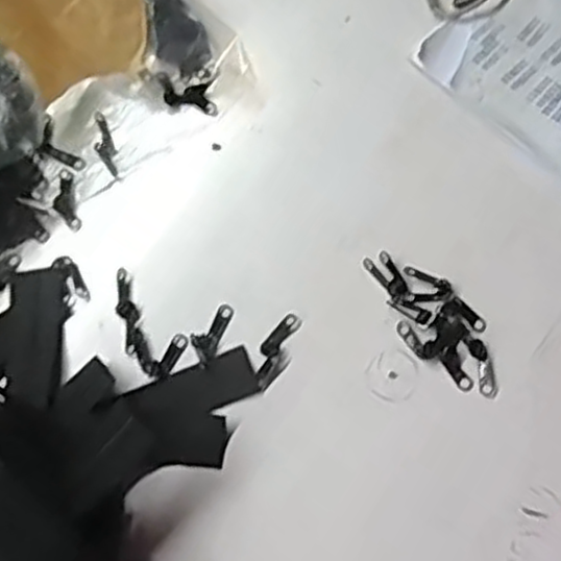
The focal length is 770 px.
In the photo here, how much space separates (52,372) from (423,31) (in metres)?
0.282

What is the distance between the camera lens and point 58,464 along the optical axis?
0.343 meters

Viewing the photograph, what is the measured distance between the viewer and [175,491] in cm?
38.6

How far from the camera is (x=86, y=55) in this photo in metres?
0.456

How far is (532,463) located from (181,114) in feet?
0.894

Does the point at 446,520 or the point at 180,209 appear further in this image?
the point at 180,209

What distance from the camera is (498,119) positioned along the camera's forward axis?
1.403 feet

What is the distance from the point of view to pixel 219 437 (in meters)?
0.391

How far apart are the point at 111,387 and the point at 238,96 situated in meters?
0.180

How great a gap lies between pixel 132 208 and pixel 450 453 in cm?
21.6

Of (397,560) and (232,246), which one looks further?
(232,246)

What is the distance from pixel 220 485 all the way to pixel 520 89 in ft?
0.887

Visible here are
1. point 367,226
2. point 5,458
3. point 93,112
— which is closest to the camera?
point 5,458

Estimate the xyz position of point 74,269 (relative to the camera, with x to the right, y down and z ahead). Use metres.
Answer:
(-0.107, -0.008, 0.431)

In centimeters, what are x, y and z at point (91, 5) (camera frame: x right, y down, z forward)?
(-10.3, -15.1, 42.7)

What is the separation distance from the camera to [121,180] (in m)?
0.451

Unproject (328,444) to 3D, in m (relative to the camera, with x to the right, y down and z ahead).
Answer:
(0.025, 0.079, 0.388)

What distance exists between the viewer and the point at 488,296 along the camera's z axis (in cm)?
40.0

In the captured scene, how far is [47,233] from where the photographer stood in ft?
1.450

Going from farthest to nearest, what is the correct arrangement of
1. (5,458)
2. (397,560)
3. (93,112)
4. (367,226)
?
1. (93,112)
2. (367,226)
3. (397,560)
4. (5,458)

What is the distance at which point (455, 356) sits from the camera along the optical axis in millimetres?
391

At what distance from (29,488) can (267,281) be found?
148 mm

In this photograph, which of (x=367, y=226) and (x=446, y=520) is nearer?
(x=446, y=520)
